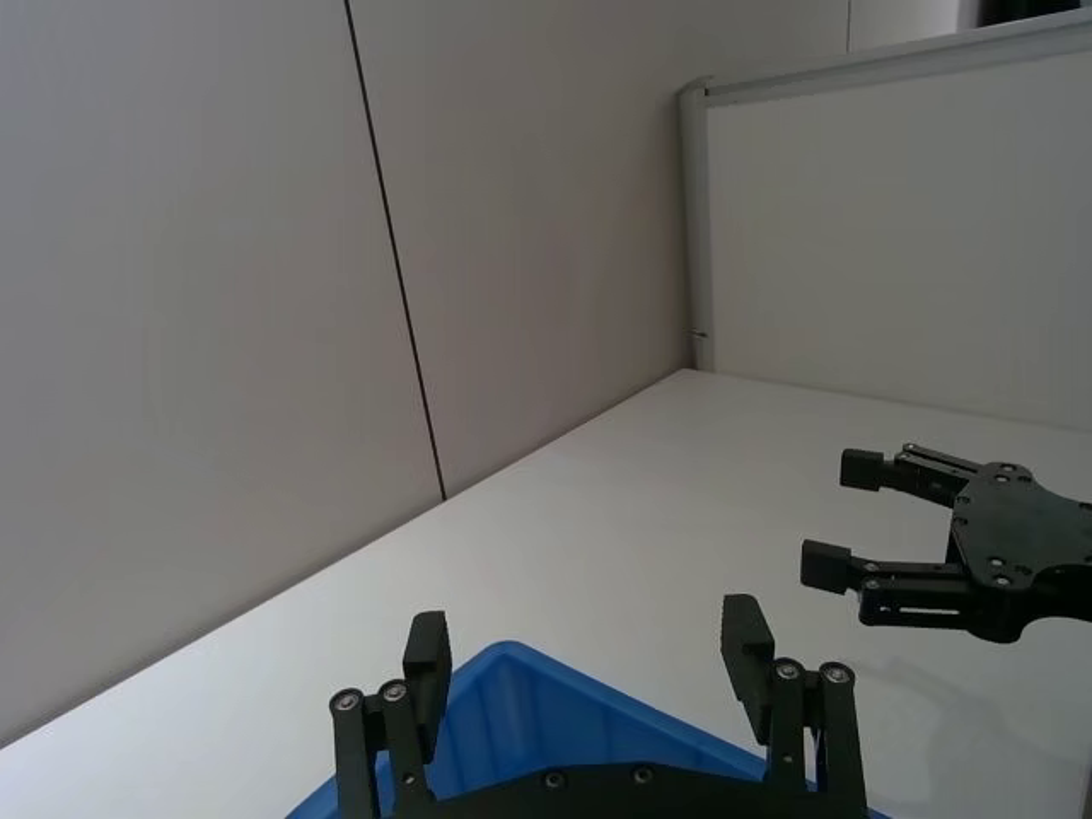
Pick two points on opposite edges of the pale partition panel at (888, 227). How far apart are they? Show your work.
True span ~ 34.9 cm
Endpoints: (888, 52), (888, 398)
Span in the image = 398 - 52 = 346 px
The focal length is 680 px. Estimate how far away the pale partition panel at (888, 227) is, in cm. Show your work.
Distance = focal length * true span / span in the image = 680 * 34.9 / 346 = 68.6 cm
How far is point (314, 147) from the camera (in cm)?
49.2
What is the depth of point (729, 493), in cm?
61.9
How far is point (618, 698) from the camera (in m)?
0.305
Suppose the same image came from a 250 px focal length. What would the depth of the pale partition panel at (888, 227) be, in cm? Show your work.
Distance = focal length * true span / span in the image = 250 * 34.9 / 346 = 25.2 cm
